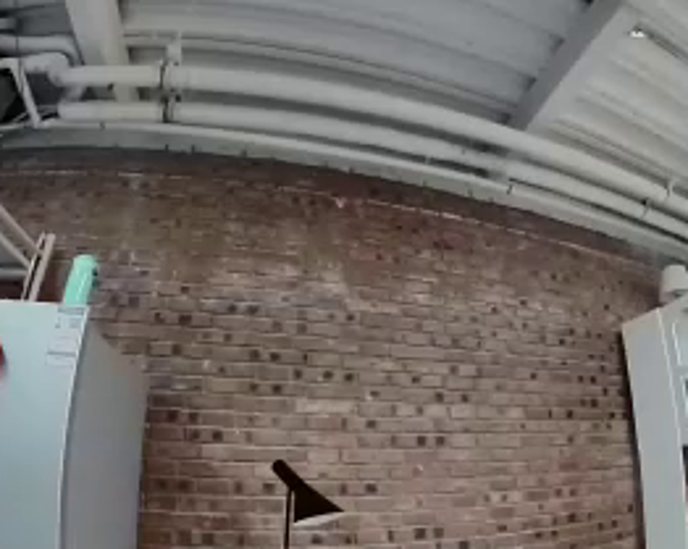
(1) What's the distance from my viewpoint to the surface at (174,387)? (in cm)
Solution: 131.3
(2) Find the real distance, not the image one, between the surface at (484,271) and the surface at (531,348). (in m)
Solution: 0.408
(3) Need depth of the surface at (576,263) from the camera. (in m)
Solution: 1.884
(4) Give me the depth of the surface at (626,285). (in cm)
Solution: 190.1
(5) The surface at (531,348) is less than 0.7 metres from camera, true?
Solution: Nope
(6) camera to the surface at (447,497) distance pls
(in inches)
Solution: 49.2
